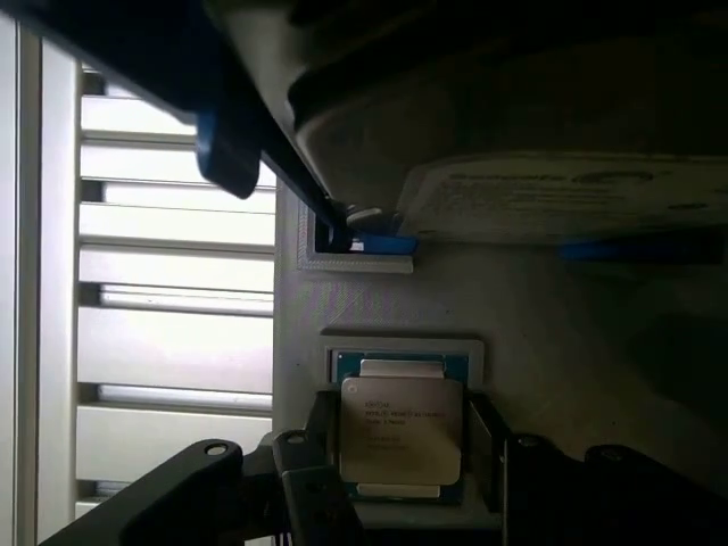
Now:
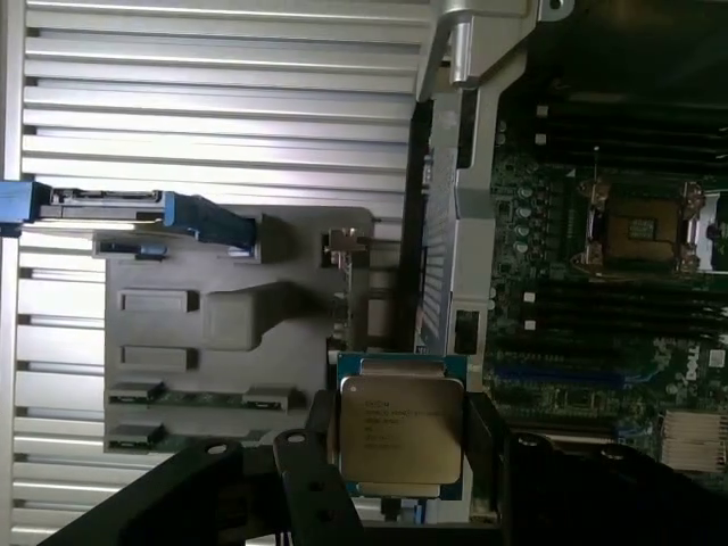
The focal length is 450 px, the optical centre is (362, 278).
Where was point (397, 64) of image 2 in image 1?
out of view
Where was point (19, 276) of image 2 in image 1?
[78, 302]
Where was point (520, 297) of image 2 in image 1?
out of view
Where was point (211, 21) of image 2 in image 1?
out of view
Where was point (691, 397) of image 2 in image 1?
out of view
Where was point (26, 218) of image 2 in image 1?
out of view
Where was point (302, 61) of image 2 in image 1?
out of view
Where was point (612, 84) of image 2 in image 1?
out of view
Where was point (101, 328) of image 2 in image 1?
[261, 413]
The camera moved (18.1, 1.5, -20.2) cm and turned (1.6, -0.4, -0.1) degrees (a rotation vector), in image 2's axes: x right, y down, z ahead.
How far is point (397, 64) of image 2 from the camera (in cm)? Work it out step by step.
Match in image 1: out of view, so can't triangulate
Depth by eye ≈ 35.9 cm
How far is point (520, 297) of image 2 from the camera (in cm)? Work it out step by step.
Match in image 1: out of view, so can't triangulate
Depth by eye ≈ 34.5 cm
